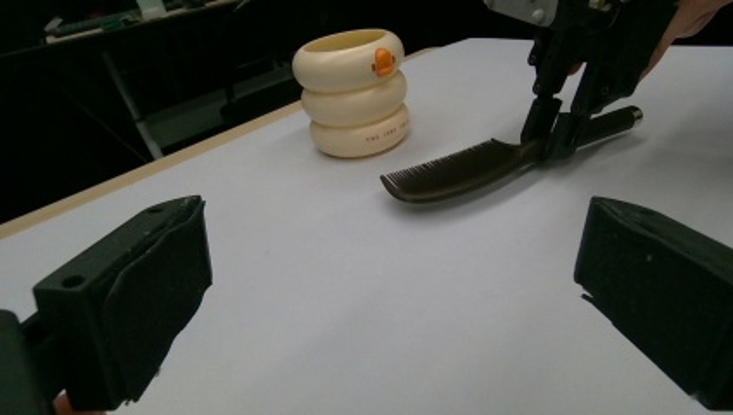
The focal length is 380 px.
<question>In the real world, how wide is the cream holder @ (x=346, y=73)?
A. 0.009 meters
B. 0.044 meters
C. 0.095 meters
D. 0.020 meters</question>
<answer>C</answer>
